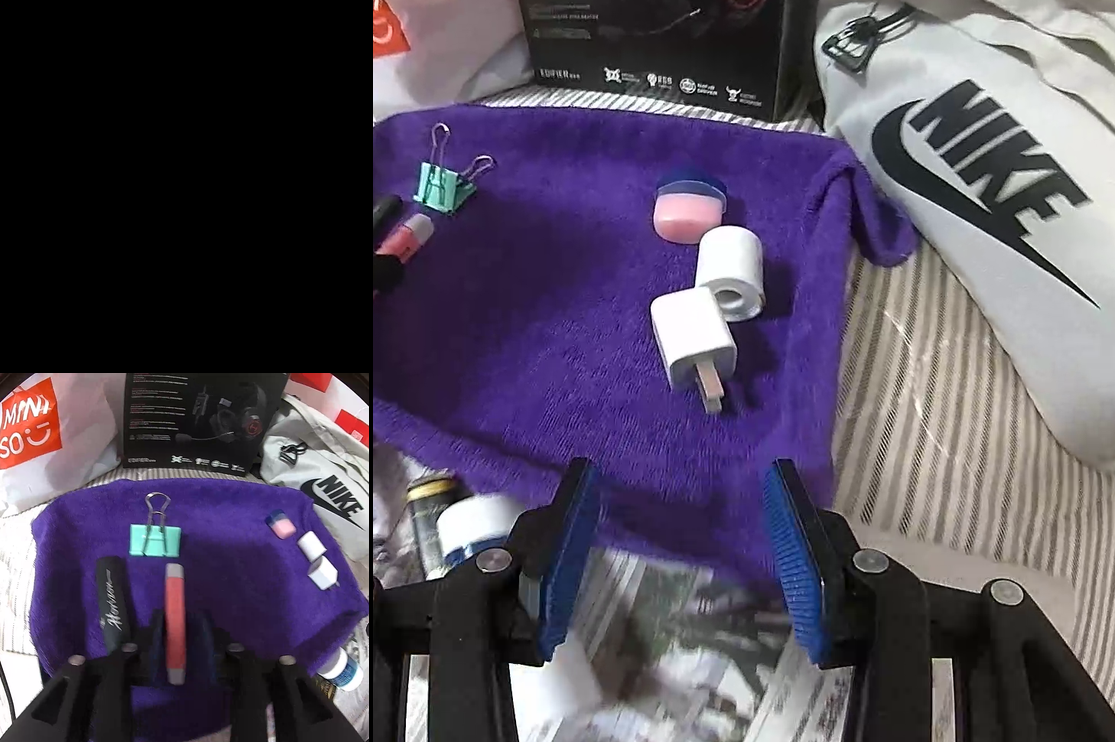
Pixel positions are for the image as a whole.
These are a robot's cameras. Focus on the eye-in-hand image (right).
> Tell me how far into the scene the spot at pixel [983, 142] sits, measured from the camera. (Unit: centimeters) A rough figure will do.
approximately 17 cm
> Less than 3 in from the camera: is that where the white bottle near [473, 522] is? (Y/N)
N
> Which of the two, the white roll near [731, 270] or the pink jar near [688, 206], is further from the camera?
the pink jar
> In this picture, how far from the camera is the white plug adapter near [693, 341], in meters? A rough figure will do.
approximately 0.17 m
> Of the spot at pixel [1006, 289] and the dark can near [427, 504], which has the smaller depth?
the dark can near [427, 504]
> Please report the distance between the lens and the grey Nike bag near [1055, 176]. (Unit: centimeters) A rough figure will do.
approximately 15 cm
